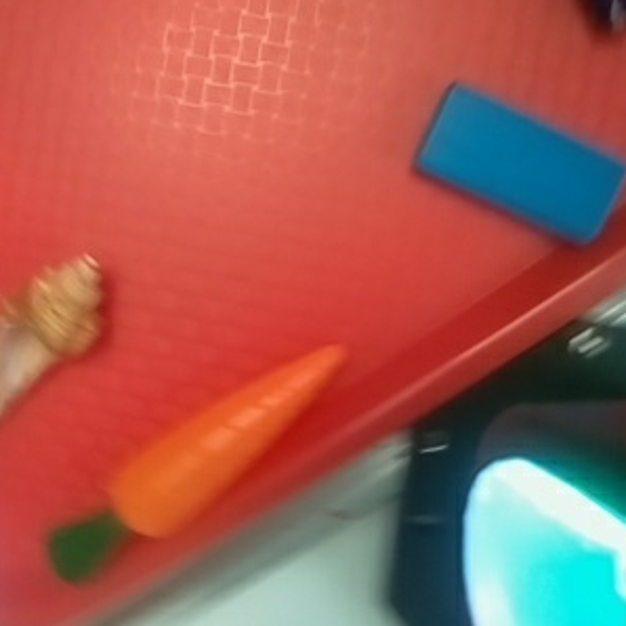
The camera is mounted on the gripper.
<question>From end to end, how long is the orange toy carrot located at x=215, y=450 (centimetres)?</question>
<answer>12.7 cm</answer>
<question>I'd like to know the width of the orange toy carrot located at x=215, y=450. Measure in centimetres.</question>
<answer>2.7 cm</answer>
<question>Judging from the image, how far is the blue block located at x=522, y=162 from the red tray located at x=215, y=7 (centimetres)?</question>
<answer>11.5 cm</answer>
